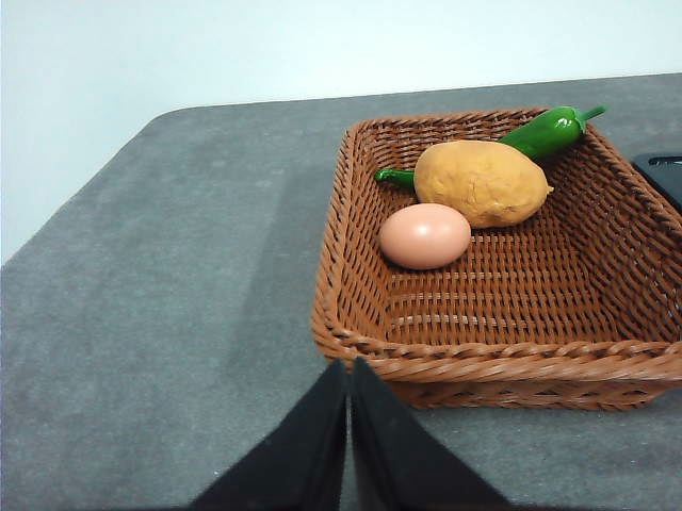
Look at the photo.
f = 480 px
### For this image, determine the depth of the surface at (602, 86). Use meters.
0.649 meters

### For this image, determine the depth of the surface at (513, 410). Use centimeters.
24.3 centimeters

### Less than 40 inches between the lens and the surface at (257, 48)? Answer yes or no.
yes

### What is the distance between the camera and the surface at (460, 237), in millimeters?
309 millimeters

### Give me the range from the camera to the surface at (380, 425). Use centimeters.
8.8 centimeters

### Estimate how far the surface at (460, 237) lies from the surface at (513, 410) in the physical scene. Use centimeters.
11.1 centimeters

